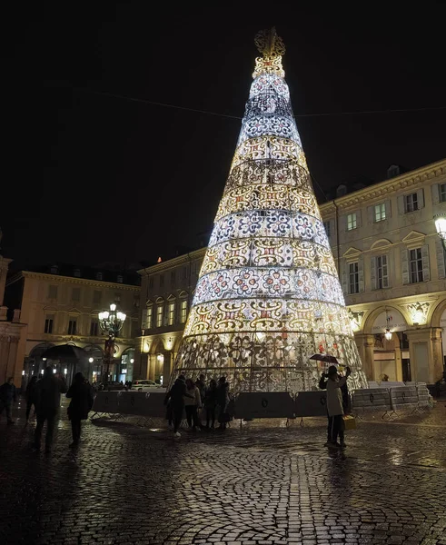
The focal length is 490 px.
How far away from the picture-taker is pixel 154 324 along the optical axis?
164ft

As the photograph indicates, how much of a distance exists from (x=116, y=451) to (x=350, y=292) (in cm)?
2547

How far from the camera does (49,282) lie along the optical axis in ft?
174

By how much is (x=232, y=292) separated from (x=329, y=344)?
113 inches

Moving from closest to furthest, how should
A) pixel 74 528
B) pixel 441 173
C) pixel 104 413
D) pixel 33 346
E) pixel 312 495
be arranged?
pixel 74 528 → pixel 312 495 → pixel 104 413 → pixel 441 173 → pixel 33 346

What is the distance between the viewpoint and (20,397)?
3488 cm

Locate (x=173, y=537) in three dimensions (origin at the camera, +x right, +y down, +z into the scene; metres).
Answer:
(-0.41, 2.17, 3.99)

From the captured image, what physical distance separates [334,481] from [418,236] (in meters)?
24.9

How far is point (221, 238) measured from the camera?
13.5 m

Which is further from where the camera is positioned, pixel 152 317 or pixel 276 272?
pixel 152 317

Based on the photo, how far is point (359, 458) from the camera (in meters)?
7.89

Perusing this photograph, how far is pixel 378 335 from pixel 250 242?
21.0 m

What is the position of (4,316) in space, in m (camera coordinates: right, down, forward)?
(-21.27, 4.28, 47.25)

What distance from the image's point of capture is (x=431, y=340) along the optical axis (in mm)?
26484

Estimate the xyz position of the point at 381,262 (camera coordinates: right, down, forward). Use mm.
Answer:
(9963, -658, 30656)

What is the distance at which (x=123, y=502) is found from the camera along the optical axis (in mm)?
5148

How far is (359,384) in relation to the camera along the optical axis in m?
14.0

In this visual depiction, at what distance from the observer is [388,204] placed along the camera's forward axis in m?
30.7

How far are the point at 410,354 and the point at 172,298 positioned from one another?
2589 cm

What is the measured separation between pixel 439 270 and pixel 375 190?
7066 mm

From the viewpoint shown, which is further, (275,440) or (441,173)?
(441,173)

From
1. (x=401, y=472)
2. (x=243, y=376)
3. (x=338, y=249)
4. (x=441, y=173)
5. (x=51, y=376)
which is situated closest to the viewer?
(x=401, y=472)

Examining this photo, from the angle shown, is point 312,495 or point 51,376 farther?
point 51,376
